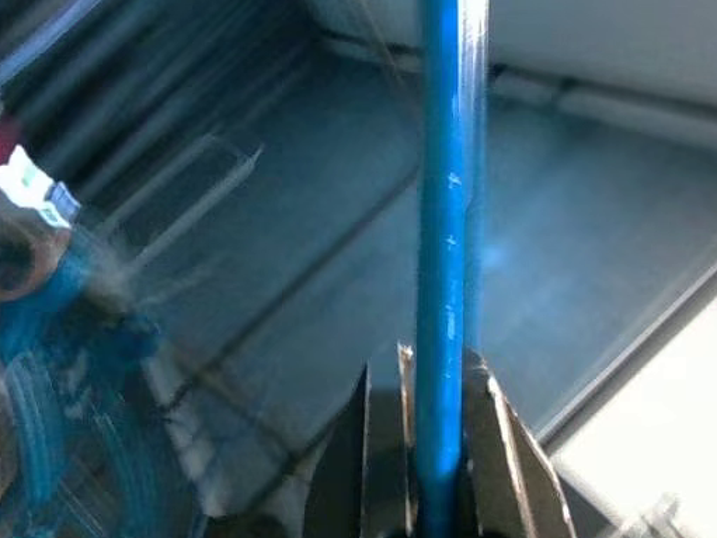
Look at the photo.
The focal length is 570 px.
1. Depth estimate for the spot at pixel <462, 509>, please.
Its depth is about 6.9 centimeters.
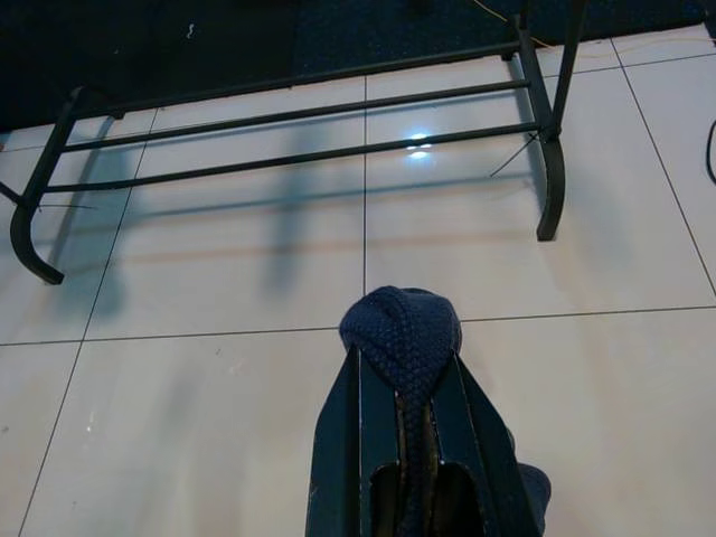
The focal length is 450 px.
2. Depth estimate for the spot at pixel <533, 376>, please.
Its depth is about 70.6 centimeters.
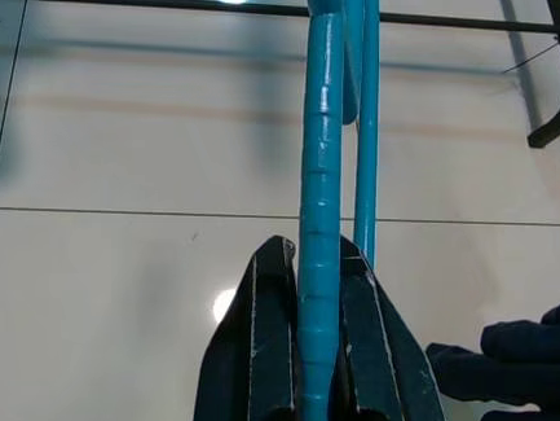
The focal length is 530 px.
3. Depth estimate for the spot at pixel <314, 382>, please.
Its depth is about 7.2 centimeters.
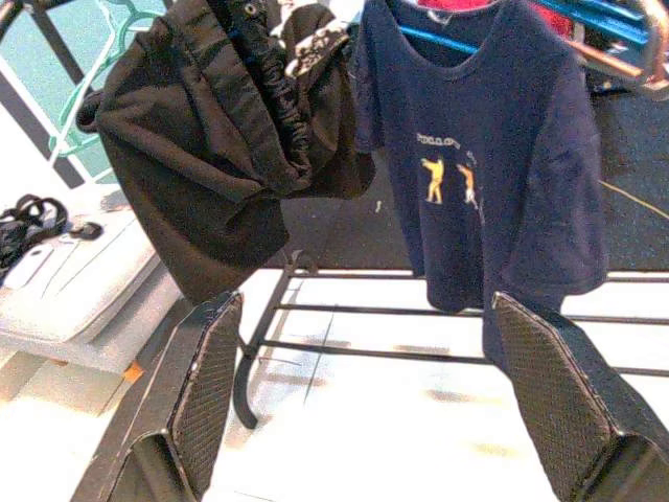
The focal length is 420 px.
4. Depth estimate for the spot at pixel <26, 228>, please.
Its depth is about 108.6 centimeters.
